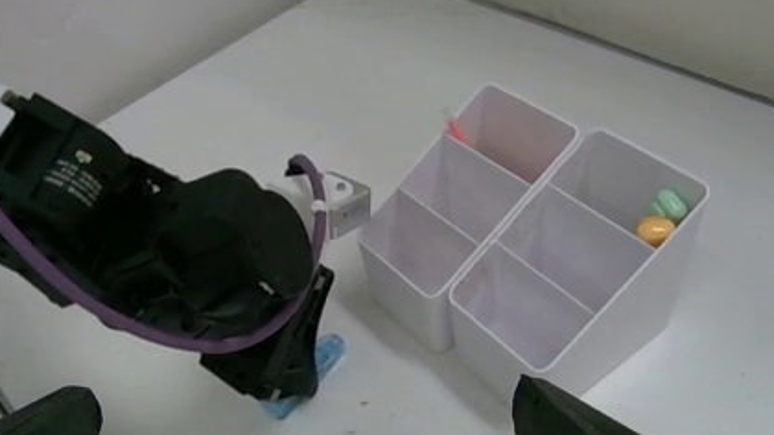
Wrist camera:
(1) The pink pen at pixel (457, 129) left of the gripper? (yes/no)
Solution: no
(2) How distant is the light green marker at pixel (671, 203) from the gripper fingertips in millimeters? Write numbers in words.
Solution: three hundred ninety-nine millimetres
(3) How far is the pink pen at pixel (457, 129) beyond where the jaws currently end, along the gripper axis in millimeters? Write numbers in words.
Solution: three hundred eighty millimetres
